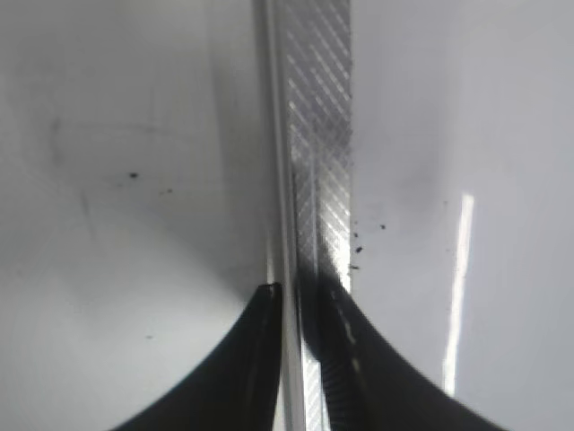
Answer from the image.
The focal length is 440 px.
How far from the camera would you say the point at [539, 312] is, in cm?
13.9
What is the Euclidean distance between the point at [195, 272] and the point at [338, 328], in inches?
1.6
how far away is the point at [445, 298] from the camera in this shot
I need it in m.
0.128
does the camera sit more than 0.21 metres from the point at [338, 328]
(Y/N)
N
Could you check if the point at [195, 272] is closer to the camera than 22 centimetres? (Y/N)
Y
